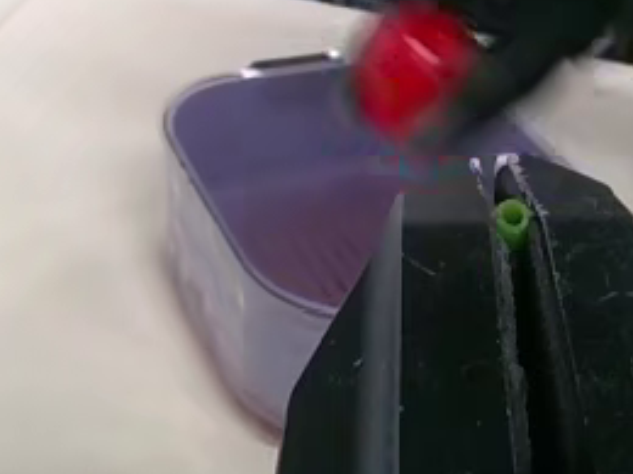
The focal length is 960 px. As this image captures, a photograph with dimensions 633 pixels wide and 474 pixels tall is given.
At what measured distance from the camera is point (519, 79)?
0.832 feet

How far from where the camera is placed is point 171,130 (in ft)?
1.132

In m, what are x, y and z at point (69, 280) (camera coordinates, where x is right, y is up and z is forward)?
(-0.096, -0.016, 0.393)

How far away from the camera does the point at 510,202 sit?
8.0 centimetres

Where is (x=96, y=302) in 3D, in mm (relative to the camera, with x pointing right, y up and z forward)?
(-84, -24, 385)

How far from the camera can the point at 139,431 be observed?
34.2cm

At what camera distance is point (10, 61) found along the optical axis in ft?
1.685

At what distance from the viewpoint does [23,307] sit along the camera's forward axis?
380mm

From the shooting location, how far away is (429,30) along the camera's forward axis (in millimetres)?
263

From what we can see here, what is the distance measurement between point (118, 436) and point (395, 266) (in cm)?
28.3

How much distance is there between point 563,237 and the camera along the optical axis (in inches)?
2.90

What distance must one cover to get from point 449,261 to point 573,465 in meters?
0.018

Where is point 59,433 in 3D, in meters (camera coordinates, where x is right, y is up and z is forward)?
(-0.084, -0.064, 0.338)

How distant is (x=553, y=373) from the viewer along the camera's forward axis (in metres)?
0.065
